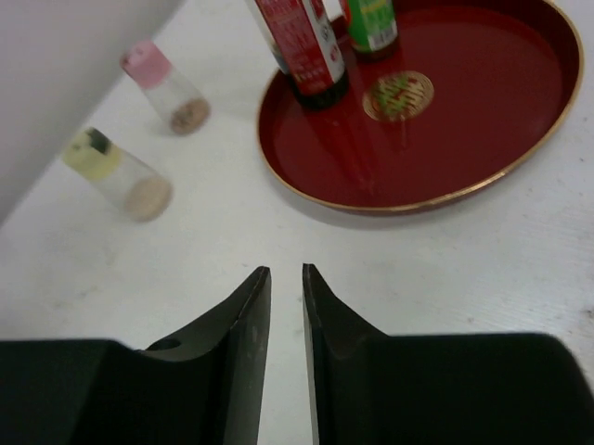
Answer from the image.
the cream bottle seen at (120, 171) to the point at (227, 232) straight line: 5.1 in
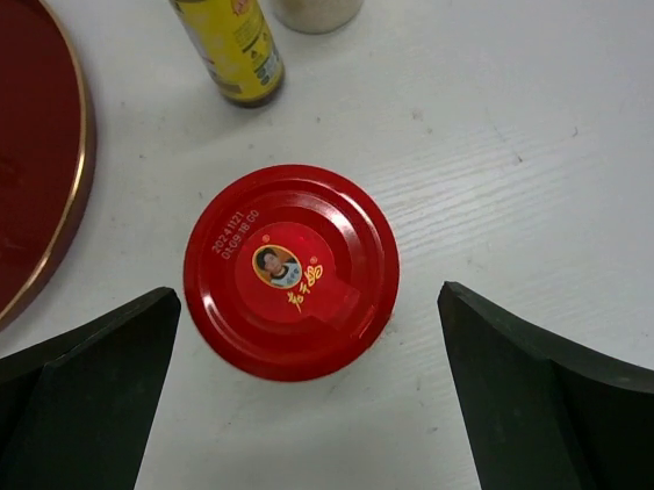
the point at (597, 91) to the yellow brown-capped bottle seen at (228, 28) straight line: 8.7 in
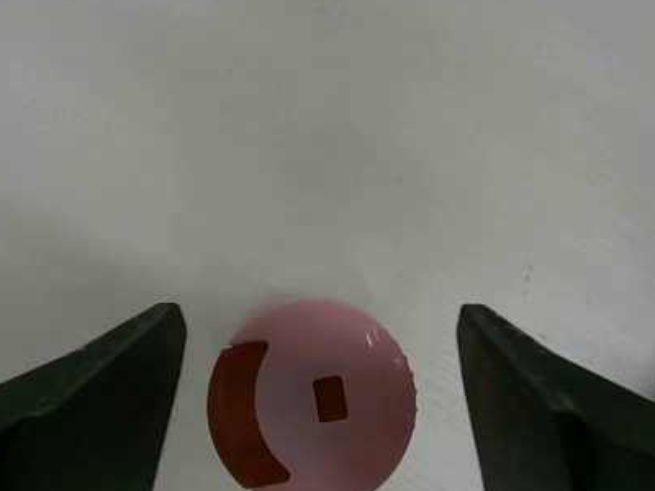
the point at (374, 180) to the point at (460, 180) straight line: 1.4 in
